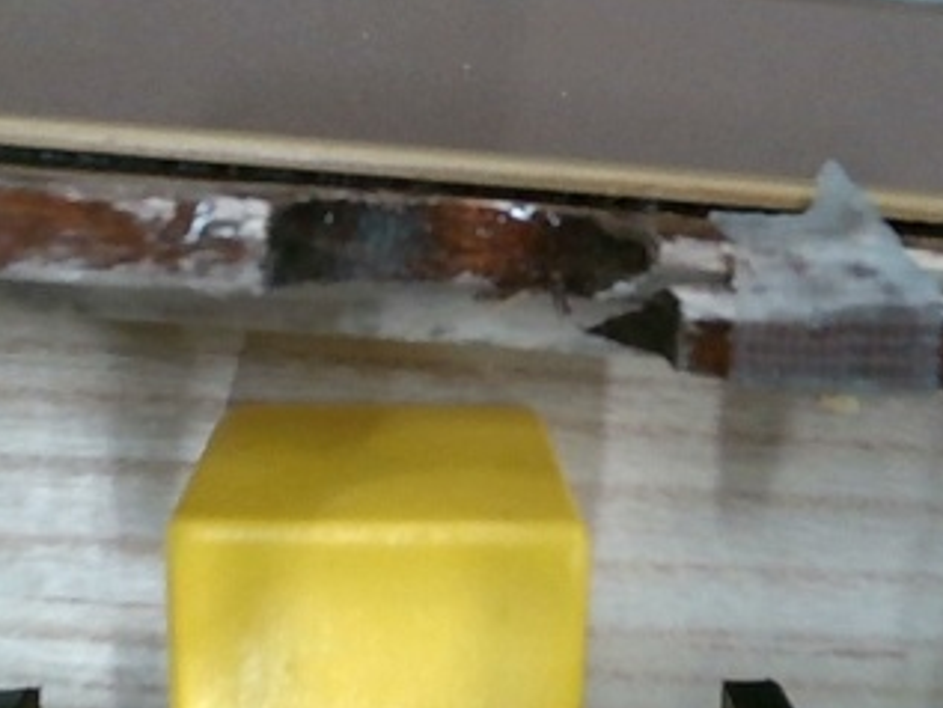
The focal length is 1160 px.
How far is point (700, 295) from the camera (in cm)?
10.9
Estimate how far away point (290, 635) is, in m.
0.130
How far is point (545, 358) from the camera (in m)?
0.177
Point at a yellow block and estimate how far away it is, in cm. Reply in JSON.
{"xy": [376, 563], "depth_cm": 13.0}
